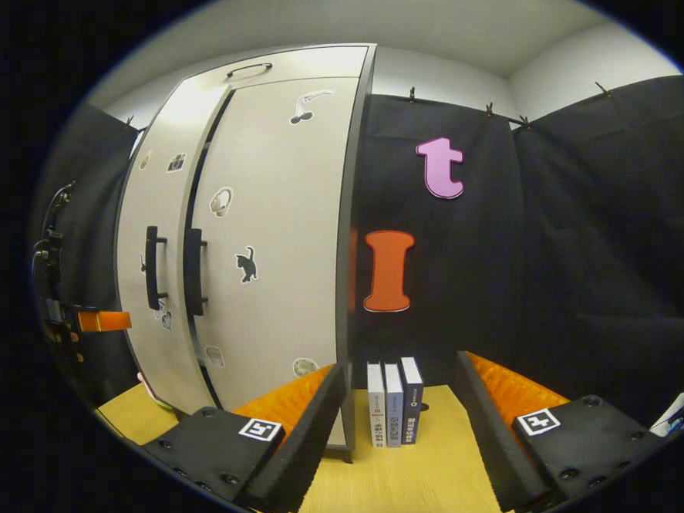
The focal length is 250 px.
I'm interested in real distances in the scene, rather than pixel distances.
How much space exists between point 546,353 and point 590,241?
1.630 ft

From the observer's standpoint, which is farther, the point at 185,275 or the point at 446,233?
the point at 446,233

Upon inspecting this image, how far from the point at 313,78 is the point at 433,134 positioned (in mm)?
642

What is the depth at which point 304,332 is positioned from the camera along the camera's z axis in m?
0.343

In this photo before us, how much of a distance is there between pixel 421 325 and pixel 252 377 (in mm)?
599

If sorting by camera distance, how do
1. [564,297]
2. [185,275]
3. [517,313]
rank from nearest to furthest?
1. [185,275]
2. [564,297]
3. [517,313]

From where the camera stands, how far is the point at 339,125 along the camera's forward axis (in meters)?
0.339

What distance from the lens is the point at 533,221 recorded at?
0.727 meters

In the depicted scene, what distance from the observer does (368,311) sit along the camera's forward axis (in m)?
0.776

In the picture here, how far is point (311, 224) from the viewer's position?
0.341 m

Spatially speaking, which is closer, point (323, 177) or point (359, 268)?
point (323, 177)

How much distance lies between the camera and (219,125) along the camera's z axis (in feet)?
1.147

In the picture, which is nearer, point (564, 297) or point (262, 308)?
point (262, 308)

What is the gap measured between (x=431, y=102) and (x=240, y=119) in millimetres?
874

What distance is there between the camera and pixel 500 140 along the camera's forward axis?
2.559 ft

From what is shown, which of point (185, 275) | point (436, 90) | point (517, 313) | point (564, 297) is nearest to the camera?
point (185, 275)

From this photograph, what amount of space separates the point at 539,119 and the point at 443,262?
34.41 inches

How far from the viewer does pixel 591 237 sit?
48.2 centimetres

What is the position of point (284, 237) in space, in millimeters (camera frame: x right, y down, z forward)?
(-82, -29, 342)

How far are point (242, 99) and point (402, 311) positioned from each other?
2.628 feet

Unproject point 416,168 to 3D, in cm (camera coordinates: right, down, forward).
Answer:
(25.3, -36.2, 80.0)

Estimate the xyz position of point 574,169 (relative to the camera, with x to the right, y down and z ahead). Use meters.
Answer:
(0.805, -0.372, 0.523)

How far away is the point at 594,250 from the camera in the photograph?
47.2cm
